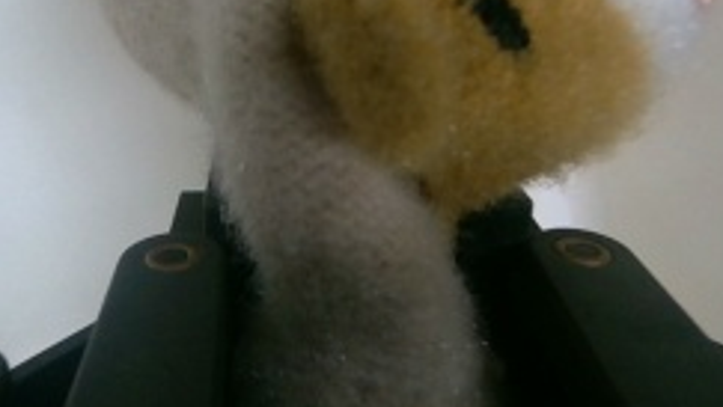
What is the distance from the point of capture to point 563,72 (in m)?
0.066

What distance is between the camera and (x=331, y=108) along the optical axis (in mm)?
70

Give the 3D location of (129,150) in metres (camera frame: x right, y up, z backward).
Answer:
(-0.055, 0.013, -0.147)

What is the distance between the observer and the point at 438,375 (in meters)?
0.075

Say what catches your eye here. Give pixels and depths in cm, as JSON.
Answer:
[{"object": "plush toy", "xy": [364, 307], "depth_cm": 7.3}]

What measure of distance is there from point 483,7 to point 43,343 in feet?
0.429

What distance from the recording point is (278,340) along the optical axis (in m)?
0.075

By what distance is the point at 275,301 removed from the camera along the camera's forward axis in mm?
74

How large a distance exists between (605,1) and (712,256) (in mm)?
164

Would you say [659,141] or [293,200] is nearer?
[293,200]

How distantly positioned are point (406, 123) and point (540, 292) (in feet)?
0.083

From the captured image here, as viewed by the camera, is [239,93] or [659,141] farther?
[659,141]

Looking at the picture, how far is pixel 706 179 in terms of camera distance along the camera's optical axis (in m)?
0.199

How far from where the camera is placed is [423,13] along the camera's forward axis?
0.064 meters

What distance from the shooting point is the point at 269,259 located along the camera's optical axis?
7.4 centimetres

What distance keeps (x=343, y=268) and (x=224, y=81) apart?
0.081 ft

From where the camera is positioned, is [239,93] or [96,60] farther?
[96,60]

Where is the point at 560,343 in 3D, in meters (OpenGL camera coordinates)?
(0.020, -0.014, -0.070)
